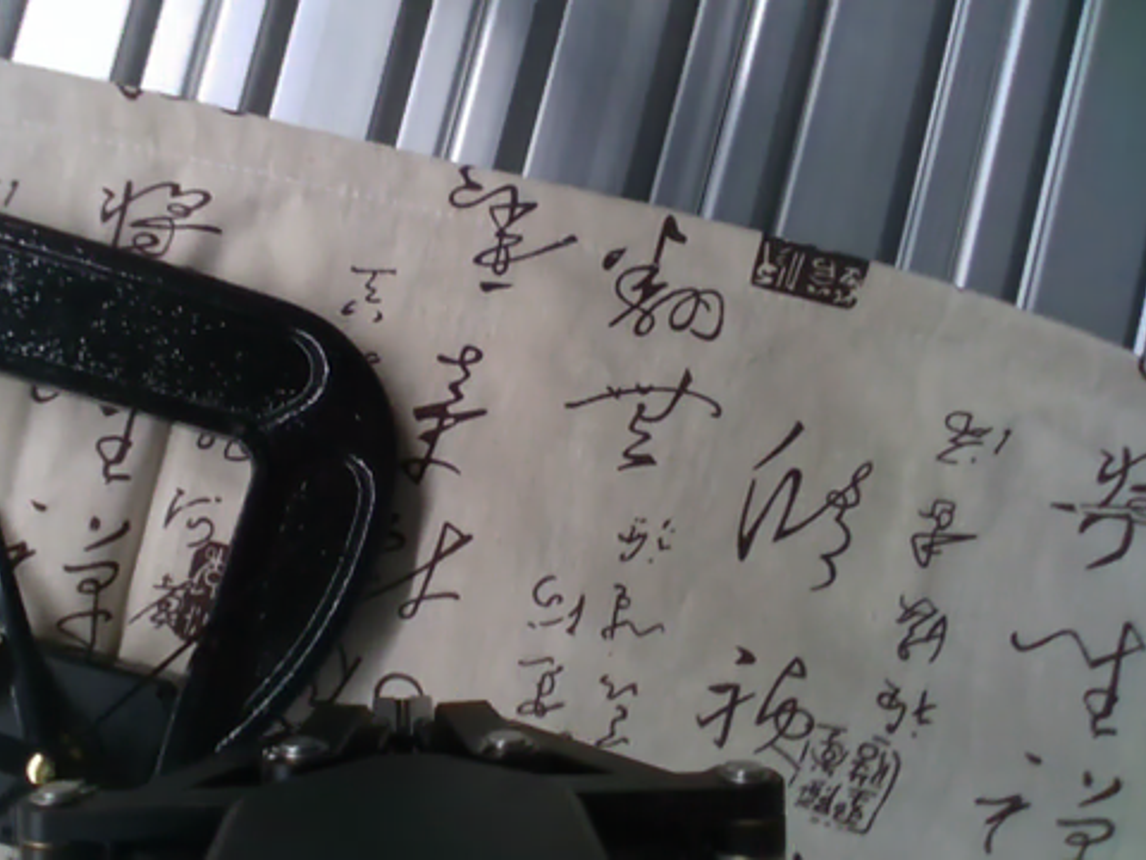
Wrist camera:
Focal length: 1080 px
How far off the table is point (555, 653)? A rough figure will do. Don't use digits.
zero centimetres
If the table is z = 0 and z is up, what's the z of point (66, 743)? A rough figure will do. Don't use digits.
two centimetres
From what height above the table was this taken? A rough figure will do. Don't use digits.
thirty-two centimetres
